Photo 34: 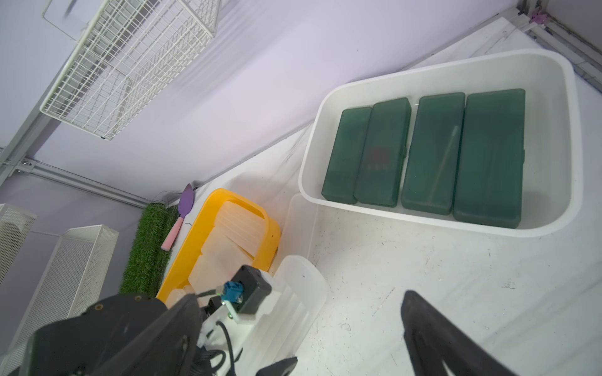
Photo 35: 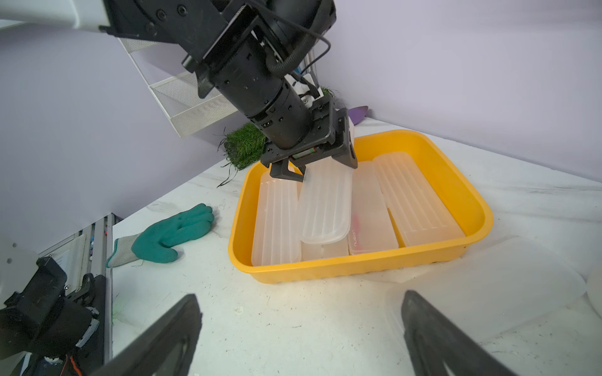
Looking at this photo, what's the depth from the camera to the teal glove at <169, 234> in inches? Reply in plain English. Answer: About 17.2 in from the camera.
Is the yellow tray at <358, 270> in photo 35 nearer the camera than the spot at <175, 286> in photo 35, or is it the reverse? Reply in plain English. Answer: Should be the yellow tray at <358, 270> in photo 35.
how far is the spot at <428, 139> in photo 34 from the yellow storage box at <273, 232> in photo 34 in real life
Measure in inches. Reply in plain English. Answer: I'd say 12.8 in.
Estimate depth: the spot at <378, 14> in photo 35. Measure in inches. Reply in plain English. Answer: It's about 19.7 in away.
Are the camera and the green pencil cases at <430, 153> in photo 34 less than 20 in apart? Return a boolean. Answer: true
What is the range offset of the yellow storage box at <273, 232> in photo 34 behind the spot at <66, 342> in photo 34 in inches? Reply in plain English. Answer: The yellow storage box at <273, 232> in photo 34 sits 12.2 in further back.
